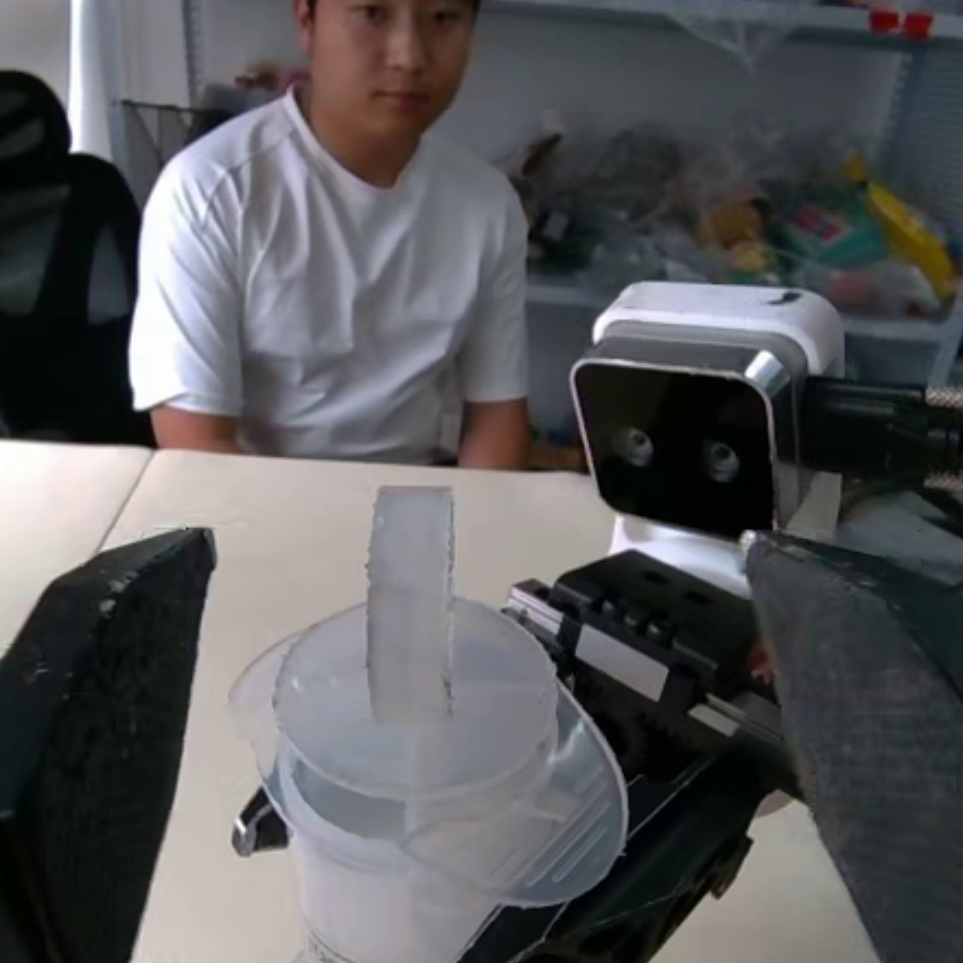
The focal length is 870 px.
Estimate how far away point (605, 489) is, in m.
0.185
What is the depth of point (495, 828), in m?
0.111
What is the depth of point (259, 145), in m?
0.861
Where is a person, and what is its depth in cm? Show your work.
Pixel: (333, 276)
Endpoints: (143, 219), (524, 219)
Apparent size = 524 - 143 = 381 px
True size ≈ 40.2 cm
Distance = focal length * true size / apparent size = 870 * 40.2 / 381 = 91.8 cm
